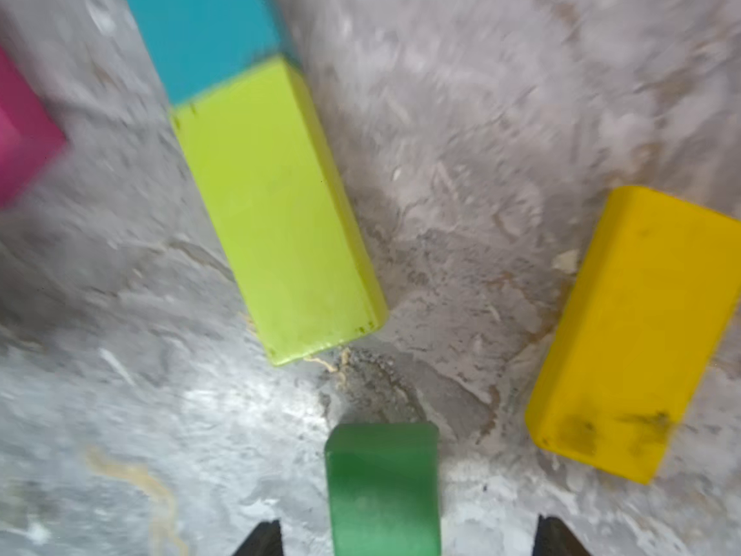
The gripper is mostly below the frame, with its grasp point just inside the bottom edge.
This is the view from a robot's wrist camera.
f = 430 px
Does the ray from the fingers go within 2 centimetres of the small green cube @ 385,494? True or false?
True.
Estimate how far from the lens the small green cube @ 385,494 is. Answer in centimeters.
10.8 centimetres.
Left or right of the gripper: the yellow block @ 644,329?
Going by the photo, right.
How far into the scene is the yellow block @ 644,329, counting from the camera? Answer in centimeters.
I'd estimate 9.9 centimetres.
